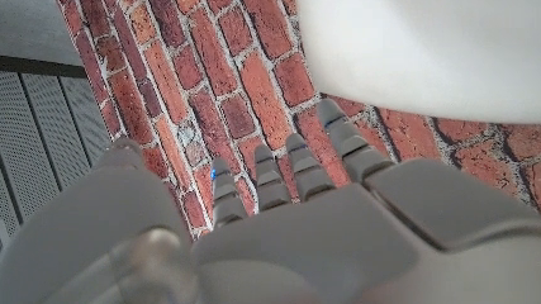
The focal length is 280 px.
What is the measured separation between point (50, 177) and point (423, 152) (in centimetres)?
144.3

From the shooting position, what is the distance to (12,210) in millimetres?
1009

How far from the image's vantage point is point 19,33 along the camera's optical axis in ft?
3.667

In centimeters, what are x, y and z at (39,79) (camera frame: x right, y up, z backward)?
(-118.5, 34.3, -129.6)

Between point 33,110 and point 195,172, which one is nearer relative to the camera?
point 195,172

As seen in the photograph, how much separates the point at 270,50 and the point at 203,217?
0.384 meters

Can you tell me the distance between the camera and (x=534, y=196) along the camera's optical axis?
468 millimetres

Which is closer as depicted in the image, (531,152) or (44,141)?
(531,152)

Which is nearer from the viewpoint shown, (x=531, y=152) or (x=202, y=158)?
(x=531, y=152)

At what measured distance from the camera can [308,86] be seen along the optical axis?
54.0cm

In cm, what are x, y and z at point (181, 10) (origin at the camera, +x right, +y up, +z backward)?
(-20.1, 29.2, -60.3)

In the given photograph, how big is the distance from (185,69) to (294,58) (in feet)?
0.826

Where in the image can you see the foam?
(470,9)

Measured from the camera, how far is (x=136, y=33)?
652 mm

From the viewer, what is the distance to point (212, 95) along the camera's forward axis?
1.990ft

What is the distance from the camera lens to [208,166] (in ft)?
2.089

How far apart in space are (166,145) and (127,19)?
0.306 metres

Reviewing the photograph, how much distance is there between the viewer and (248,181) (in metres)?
0.606
